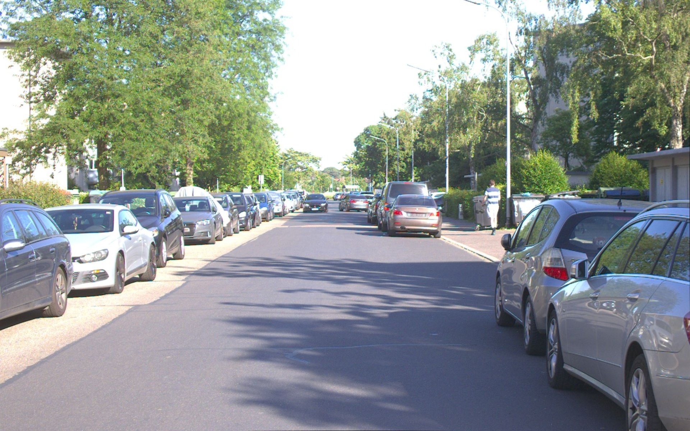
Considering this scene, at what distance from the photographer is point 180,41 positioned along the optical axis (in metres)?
64.2

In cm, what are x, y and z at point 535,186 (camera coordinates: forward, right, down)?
(4708, 736, -93)

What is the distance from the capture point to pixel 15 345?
41.9ft

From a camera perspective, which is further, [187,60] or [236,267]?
[187,60]

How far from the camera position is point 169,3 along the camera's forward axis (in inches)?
2429

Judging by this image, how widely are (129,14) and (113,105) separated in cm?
464

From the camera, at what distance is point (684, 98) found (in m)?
50.0

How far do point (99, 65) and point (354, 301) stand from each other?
4385 cm

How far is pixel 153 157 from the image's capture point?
6157cm

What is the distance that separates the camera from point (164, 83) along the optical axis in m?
63.0

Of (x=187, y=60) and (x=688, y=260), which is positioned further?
(x=187, y=60)

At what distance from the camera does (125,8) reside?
201ft

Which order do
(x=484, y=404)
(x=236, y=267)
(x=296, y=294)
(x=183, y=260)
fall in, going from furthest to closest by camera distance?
(x=183, y=260), (x=236, y=267), (x=296, y=294), (x=484, y=404)

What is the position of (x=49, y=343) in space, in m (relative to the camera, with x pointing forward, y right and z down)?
(12.77, -3.05, 1.36)

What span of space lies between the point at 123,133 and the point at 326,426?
5313 cm

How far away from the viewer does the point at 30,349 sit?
40.3 feet

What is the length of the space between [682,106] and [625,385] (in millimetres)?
44378

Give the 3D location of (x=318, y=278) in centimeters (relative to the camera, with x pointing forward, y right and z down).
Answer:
(2167, -42, 118)

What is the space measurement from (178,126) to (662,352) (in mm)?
57097

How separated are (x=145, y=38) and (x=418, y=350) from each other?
172 feet

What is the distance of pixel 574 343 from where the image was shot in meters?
9.15

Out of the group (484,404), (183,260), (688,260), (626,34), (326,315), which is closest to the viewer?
(688,260)

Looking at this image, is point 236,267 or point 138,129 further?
point 138,129
